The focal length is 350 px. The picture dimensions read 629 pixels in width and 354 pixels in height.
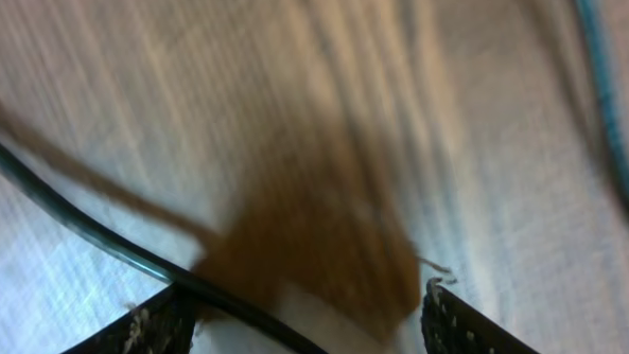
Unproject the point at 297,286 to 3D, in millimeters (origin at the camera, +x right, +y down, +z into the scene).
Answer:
(-5, 32, 99)

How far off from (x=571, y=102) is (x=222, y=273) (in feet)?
0.362

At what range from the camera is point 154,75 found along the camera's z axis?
0.292 ft

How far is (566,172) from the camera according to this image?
0.100 metres

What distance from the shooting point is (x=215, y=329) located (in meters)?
0.099

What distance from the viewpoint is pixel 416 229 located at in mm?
99

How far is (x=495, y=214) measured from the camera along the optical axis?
0.100 meters

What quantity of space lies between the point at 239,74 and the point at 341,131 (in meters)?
0.031

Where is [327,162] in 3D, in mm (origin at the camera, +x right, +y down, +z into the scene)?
(3, -4, 95)

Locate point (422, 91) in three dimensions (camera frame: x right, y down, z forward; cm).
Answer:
(2.9, -2.3, 9.4)

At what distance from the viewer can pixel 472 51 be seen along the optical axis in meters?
0.093

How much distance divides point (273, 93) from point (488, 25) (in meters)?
0.061

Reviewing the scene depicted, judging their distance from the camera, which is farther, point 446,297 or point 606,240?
point 606,240

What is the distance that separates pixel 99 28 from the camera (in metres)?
0.086

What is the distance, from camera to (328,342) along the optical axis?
0.102 m

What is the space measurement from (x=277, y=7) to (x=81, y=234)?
0.080 metres

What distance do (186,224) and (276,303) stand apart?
0.034m

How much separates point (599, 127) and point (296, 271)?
9.7 cm

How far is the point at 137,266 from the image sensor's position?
0.095 m
